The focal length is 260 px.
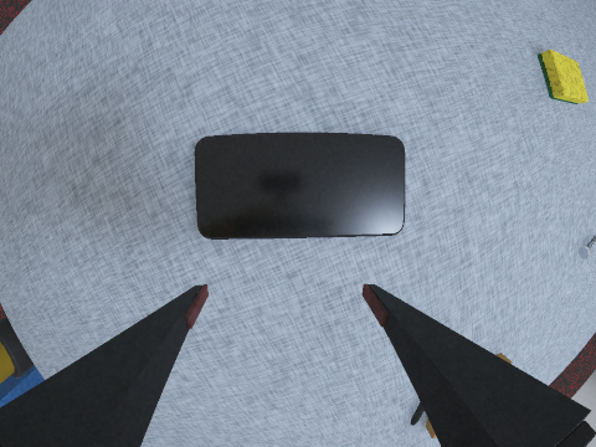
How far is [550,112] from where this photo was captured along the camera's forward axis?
183 mm

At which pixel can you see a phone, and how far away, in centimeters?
(299, 185), 17.1 centimeters

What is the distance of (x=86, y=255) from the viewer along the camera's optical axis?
175 mm

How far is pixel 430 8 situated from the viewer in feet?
0.530

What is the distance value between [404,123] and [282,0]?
13.7 cm

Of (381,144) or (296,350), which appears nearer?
(381,144)

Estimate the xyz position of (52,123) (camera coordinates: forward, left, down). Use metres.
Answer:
(0.154, 0.225, -0.094)

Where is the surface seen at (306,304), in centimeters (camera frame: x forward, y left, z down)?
(19.3, -0.7, 6.2)

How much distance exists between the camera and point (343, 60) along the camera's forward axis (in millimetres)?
167

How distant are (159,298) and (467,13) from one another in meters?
0.392

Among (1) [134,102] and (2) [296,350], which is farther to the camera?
(2) [296,350]

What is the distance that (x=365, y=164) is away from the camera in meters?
0.172

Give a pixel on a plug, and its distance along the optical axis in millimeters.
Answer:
(417, 415), 216 millimeters

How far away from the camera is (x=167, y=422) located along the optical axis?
0.208 meters

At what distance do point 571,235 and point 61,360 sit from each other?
2.151 feet

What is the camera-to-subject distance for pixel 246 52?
0.162 m

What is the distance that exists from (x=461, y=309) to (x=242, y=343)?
200mm

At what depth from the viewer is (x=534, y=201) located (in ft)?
0.644
